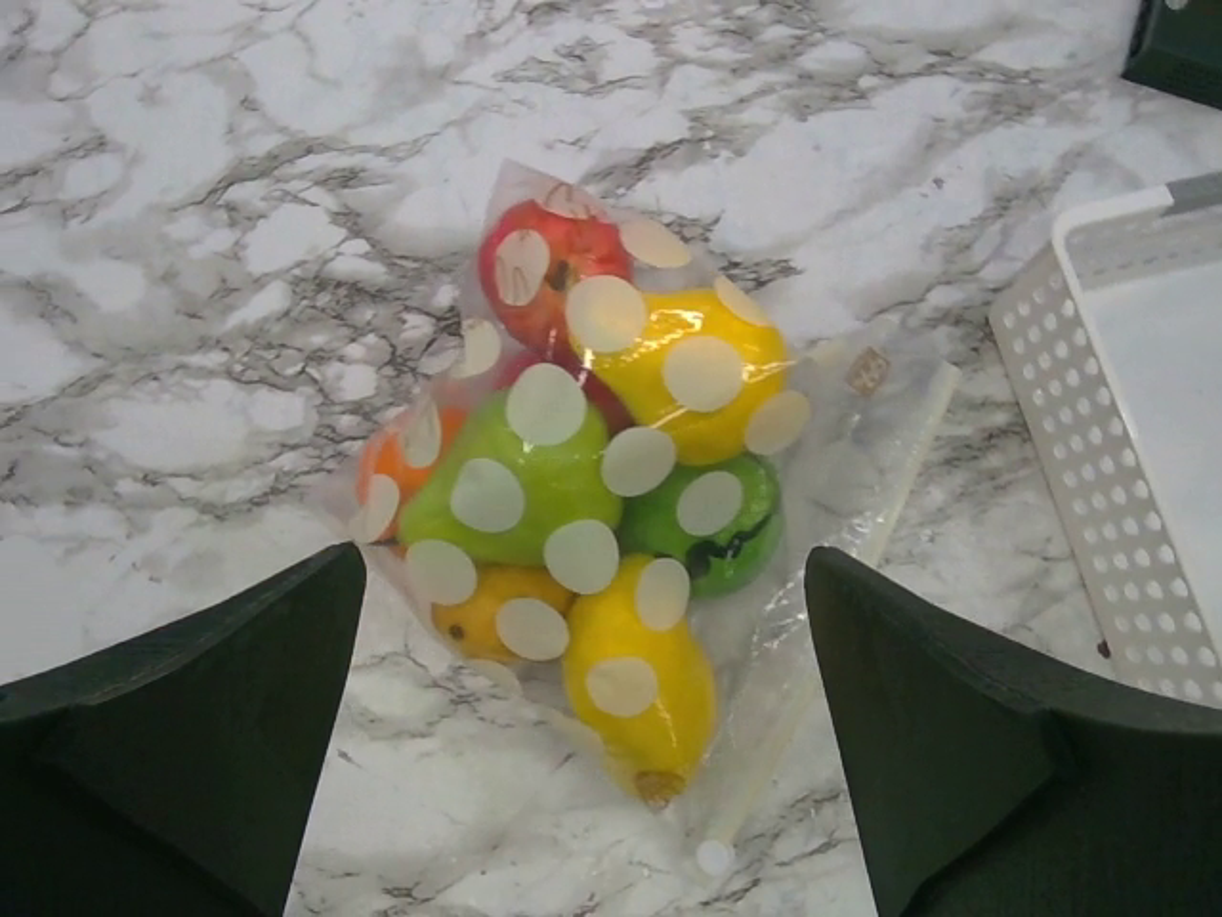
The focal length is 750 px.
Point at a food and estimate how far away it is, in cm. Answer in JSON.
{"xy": [638, 673], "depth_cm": 29.6}
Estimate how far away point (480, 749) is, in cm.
36.8
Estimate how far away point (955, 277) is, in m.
0.429
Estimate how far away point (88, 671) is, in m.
0.085
